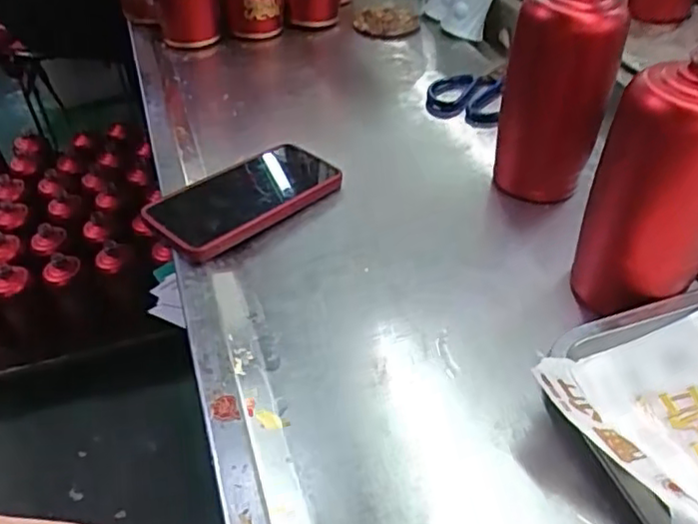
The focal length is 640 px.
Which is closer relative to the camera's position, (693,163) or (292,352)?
(693,163)

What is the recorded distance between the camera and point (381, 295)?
47.7cm

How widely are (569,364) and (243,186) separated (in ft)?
1.027

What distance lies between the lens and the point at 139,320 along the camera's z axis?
1.214 m

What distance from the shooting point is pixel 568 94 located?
524 mm

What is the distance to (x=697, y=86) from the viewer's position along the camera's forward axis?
37.6 centimetres

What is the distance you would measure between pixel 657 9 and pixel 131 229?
981mm

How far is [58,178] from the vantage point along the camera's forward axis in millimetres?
1361

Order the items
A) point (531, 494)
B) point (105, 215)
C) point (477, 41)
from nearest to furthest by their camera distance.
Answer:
point (531, 494) < point (477, 41) < point (105, 215)

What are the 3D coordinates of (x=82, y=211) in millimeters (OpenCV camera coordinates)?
(-538, -103, 1291)

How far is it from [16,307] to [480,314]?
1.027 m

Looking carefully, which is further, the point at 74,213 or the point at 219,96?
the point at 74,213

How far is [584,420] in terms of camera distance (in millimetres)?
357

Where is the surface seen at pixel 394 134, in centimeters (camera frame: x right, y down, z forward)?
(5.2, -14.4, 72.1)

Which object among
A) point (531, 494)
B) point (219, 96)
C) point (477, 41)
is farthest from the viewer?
point (477, 41)

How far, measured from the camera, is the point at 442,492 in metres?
0.359

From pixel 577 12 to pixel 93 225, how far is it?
40.56 inches

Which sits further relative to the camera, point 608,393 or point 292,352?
point 292,352

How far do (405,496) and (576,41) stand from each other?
35.8 cm

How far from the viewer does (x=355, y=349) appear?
0.436 m

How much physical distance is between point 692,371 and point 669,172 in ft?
0.421

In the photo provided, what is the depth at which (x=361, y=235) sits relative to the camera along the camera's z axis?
544 mm

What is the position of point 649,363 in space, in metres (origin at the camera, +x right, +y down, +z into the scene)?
(0.194, 0.066, 0.415)
